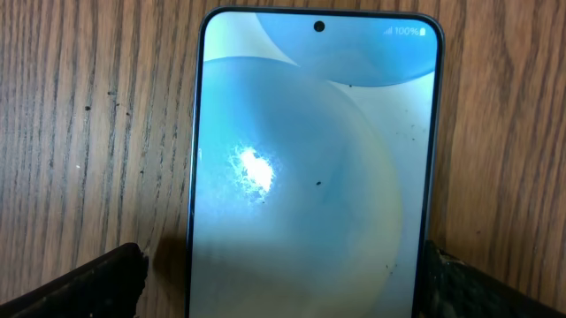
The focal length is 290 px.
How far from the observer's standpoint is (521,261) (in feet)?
0.315

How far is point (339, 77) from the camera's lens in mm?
89

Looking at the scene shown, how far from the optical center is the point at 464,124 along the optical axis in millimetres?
95

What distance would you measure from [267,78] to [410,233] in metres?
0.067

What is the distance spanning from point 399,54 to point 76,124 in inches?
4.43

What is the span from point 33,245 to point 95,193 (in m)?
0.031

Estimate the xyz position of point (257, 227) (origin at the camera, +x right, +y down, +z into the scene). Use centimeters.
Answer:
(-0.8, 2.2, 9.3)

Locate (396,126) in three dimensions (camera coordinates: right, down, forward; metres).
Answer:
(0.035, -0.010, 0.089)

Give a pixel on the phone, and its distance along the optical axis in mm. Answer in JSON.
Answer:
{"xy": [315, 168], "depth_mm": 91}

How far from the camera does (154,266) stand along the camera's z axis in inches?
4.02

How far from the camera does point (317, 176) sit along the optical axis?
3.59 inches

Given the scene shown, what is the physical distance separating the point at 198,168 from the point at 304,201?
3.6cm

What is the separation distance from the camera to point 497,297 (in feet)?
0.205

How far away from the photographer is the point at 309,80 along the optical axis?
0.089 metres

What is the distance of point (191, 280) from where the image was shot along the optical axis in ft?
0.317
